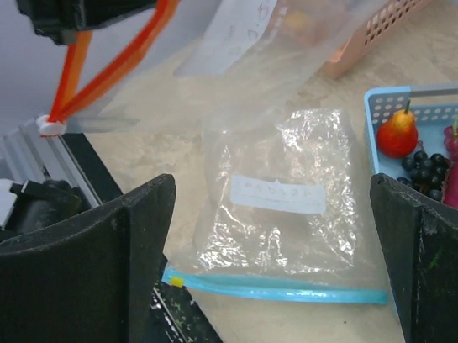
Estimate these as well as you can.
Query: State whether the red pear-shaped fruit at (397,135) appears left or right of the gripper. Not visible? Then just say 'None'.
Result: Right.
